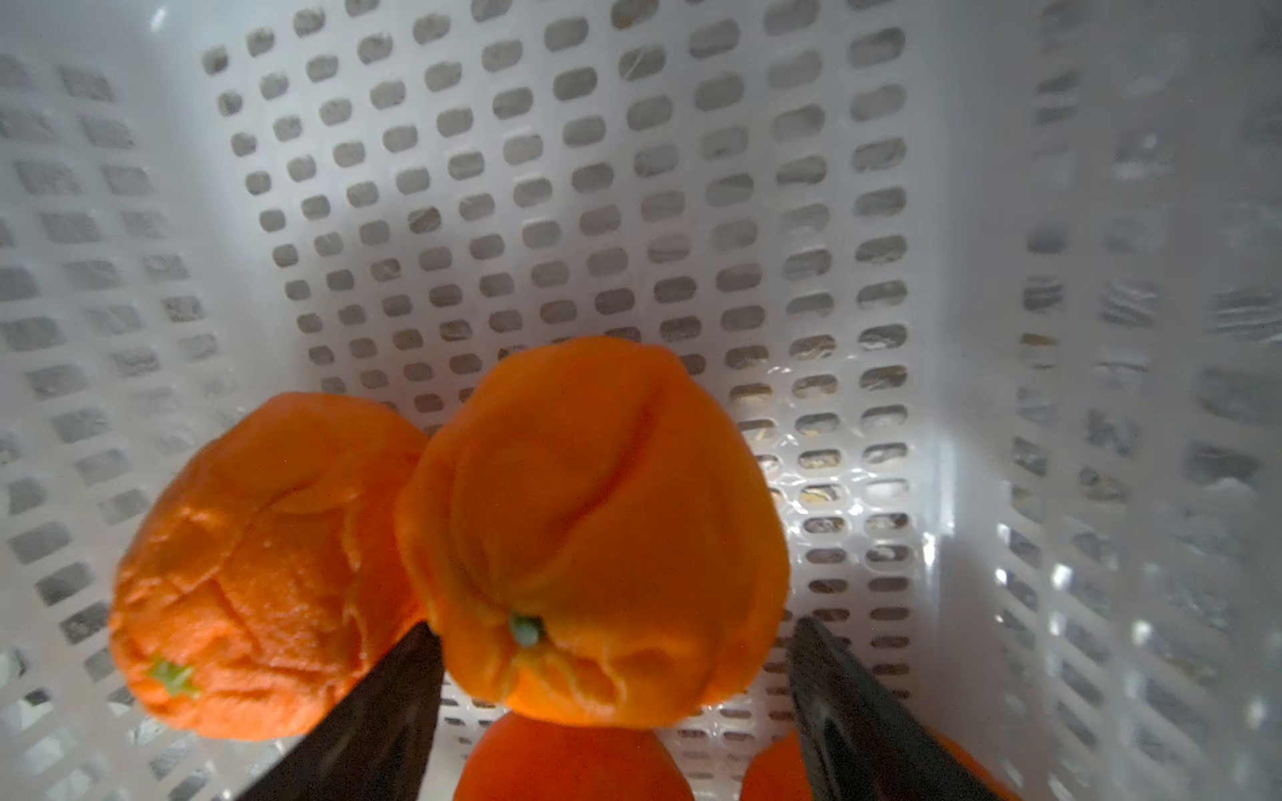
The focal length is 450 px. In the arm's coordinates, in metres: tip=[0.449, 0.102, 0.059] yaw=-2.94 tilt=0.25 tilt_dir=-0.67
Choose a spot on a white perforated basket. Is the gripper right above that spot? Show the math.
White perforated basket: at (932, 218)
Spot straight below the gripper: (647, 530)
Offset right in the picture: about 0.063 m
Offset up in the picture: about 0.083 m
Picture right, in the arm's axes = (cos(yaw), sin(yaw)) = (cos(-2.94), sin(-2.94)) = (-0.980, -0.200)
Picture up, in the arm's axes = (-sin(yaw), cos(yaw)) = (0.200, -0.980)
Move = offset right * picture right + offset up * picture up = 0.063 * (-0.980, -0.200) + 0.083 * (0.200, -0.980) = (-0.045, -0.094) m
New position = tip + move = (0.449, 0.102) + (-0.045, -0.094) = (0.404, 0.008) m
Length of the move = sqrt((-0.045)^2 + (-0.094)^2) = 0.104 m
Lined up (within 0.02 m)? 0.104 >= 0.02, so no
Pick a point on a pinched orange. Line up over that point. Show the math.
Pinched orange: at (264, 602)
Spot straight below the gripper: (647, 530)
Offset right in the picture: about -0.068 m
Offset up in the picture: about 0.014 m, after correcting for the viewing angle (in raw pixels, the point is below the landing spot)
Picture right, in the arm's axes = (cos(yaw), sin(yaw)) = (cos(-2.94), sin(-2.94)) = (-0.980, -0.200)
Picture up, in the arm's axes = (-sin(yaw), cos(yaw)) = (0.200, -0.980)
Move = offset right * picture right + offset up * picture up = -0.068 * (-0.980, -0.200) + 0.014 * (0.200, -0.980) = (0.069, 0.000) m
New position = tip + move = (0.449, 0.102) + (0.069, 0.000) = (0.518, 0.102) m
Length of the move = sqrt(0.069^2 + 0.000^2) = 0.069 m
Lined up to begin with (within 0.02 m)? 0.069 >= 0.02, so no
